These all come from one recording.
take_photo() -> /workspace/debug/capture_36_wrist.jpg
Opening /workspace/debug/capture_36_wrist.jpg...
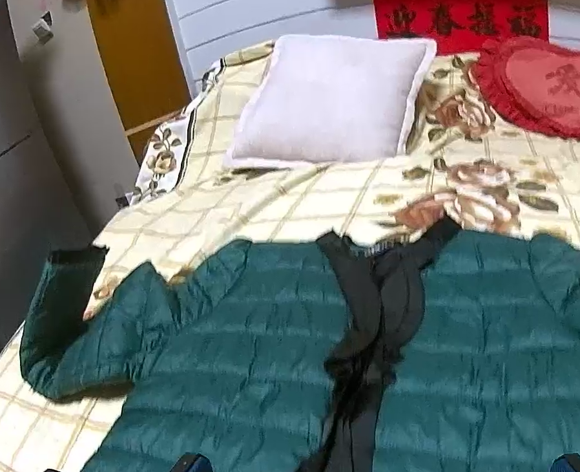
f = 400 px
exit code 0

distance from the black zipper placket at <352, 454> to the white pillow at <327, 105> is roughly 0.74 metres
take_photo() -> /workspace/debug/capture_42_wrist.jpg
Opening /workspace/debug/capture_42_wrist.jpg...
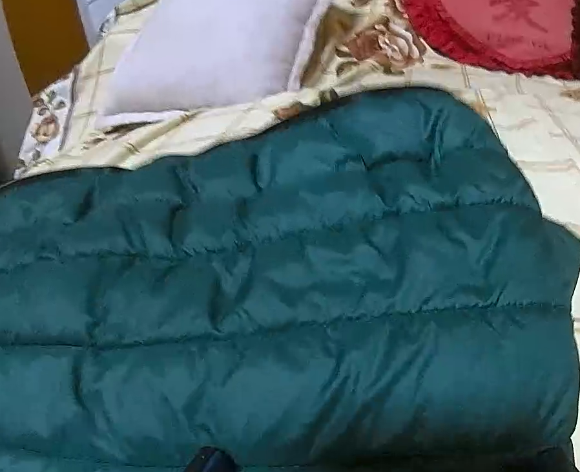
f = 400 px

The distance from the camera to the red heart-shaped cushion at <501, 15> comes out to 0.70 metres.
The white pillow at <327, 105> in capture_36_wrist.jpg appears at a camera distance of 0.83 metres.
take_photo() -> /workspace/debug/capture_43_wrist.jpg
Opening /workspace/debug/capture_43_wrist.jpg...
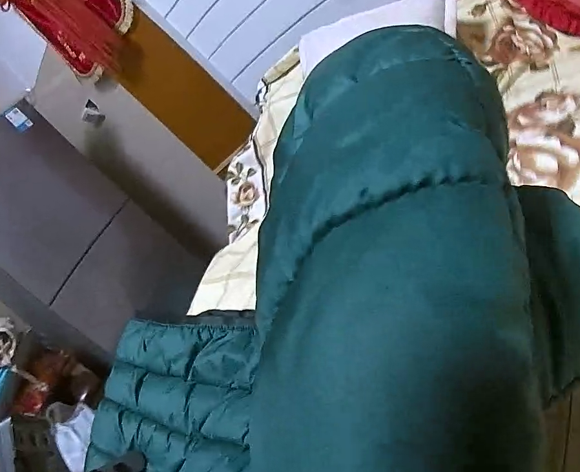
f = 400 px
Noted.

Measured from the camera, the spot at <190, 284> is 1.60 metres away.
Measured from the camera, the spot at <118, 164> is 1.83 metres away.
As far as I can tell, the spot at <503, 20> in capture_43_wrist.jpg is 0.74 metres from the camera.
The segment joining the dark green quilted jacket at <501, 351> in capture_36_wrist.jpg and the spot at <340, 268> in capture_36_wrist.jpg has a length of 0.19 metres.
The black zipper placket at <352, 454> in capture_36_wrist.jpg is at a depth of 0.23 metres.
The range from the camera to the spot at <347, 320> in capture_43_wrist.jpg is 0.06 metres.
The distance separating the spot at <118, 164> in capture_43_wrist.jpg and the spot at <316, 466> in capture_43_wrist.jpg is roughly 2.01 metres.
